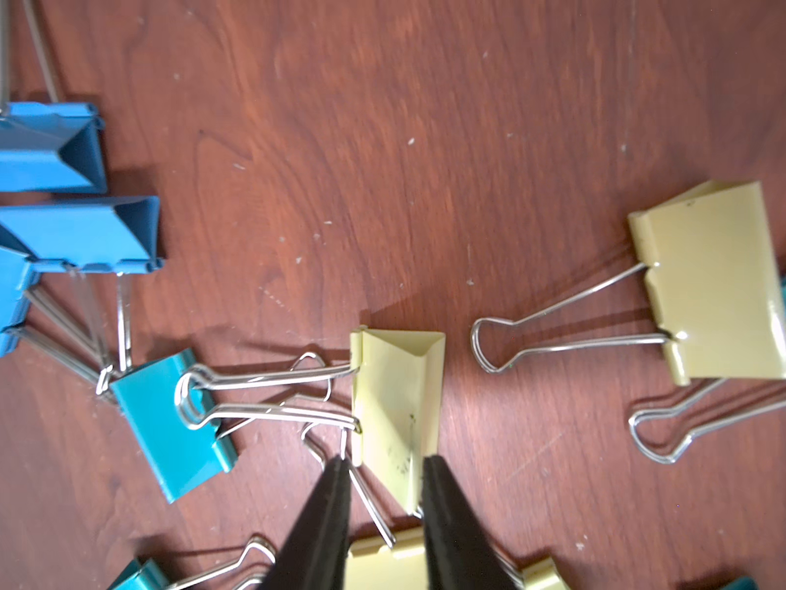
2 inches forward along the gripper axis — would that still leave it short of the pale yellow binder clip at 392,367? (Y/N)

N

4.7 inches forward along the gripper axis — would that still leave it short of the blue clip at 29,150? (Y/N)

N

is the blue clip at 29,150 more right than the gripper fingers
(Y/N)

N

